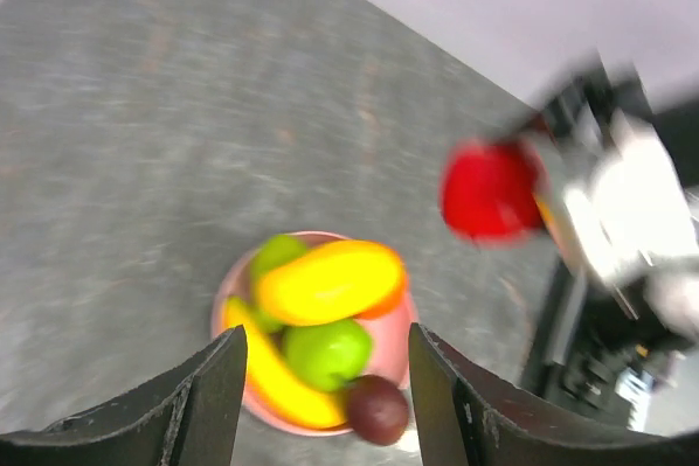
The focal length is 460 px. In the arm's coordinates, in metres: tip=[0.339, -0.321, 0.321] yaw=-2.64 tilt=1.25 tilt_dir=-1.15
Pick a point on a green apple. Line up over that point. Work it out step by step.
Green apple: pixel (325, 353)
Spot straight below the gripper: (260, 408)
Error right in the picture ~ 0.048 m
Error up in the picture ~ 0.042 m
Picture right, in the arm's axes = (cos(yaw), sin(yaw)) = (cos(-2.64), sin(-2.64)) = (-0.877, -0.481)
Picture up, in the arm's axes = (-sin(yaw), cos(yaw)) = (0.481, -0.877)
Move = error right * picture right + error up * picture up = 0.048 * (-0.877, -0.481) + 0.042 * (0.481, -0.877) = (-0.022, -0.060) m
Target = tip + move = (0.339, -0.321) + (-0.022, -0.060) = (0.317, -0.381) m
Distance to move = sqrt((-0.022)**2 + (-0.060)**2) = 0.064 m
Lined up before moving (within 0.02 m)? 0.064 >= 0.02, so no
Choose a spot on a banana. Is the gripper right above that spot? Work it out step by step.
Banana: pixel (279, 375)
Spot straight below the gripper: (260, 408)
Error right in the picture ~ 0.014 m
Error up in the picture ~ 0.028 m
Picture right, in the arm's axes = (cos(yaw), sin(yaw)) = (cos(-2.64), sin(-2.64)) = (-0.877, -0.481)
Picture up, in the arm's axes = (-sin(yaw), cos(yaw)) = (0.481, -0.877)
Move = error right * picture right + error up * picture up = 0.014 * (-0.877, -0.481) + 0.028 * (0.481, -0.877) = (0.001, -0.031) m
Target = tip + move = (0.339, -0.321) + (0.001, -0.031) = (0.340, -0.352) m
Distance to move = sqrt(0.001**2 + (-0.031)**2) = 0.031 m
Lined up (within 0.02 m)? 0.031 >= 0.02, so no
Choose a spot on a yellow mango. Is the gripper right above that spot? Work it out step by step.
Yellow mango: pixel (331, 280)
Spot straight below the gripper: (260, 408)
Error right in the picture ~ 0.043 m
Error up in the picture ~ 0.089 m
Picture right, in the arm's axes = (cos(yaw), sin(yaw)) = (cos(-2.64), sin(-2.64)) = (-0.877, -0.481)
Picture up, in the arm's axes = (-sin(yaw), cos(yaw)) = (0.481, -0.877)
Move = error right * picture right + error up * picture up = 0.043 * (-0.877, -0.481) + 0.089 * (0.481, -0.877) = (0.005, -0.099) m
Target = tip + move = (0.339, -0.321) + (0.005, -0.099) = (0.344, -0.420) m
Distance to move = sqrt(0.005**2 + (-0.099)**2) = 0.099 m
Lined up (within 0.02 m)? 0.099 >= 0.02, so no
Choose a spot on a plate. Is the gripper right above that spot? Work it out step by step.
Plate: pixel (394, 348)
Spot straight below the gripper: (260, 408)
Error right in the picture ~ 0.134 m
Error up in the picture ~ 0.063 m
Picture right, in the arm's axes = (cos(yaw), sin(yaw)) = (cos(-2.64), sin(-2.64)) = (-0.877, -0.481)
Picture up, in the arm's axes = (-sin(yaw), cos(yaw)) = (0.481, -0.877)
Move = error right * picture right + error up * picture up = 0.134 * (-0.877, -0.481) + 0.063 * (0.481, -0.877) = (-0.087, -0.120) m
Target = tip + move = (0.339, -0.321) + (-0.087, -0.120) = (0.252, -0.441) m
Distance to move = sqrt((-0.087)**2 + (-0.120)**2) = 0.148 m
Lined up (within 0.02 m)? 0.148 >= 0.02, so no
